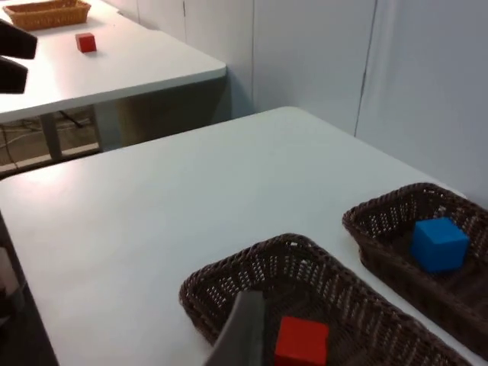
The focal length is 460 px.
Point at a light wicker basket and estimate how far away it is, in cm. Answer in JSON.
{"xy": [48, 12], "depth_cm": 156.1}
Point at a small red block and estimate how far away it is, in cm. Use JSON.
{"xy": [86, 43], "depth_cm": 136.7}
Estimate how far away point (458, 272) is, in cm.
62.7
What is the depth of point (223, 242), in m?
0.692
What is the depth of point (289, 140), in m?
0.980
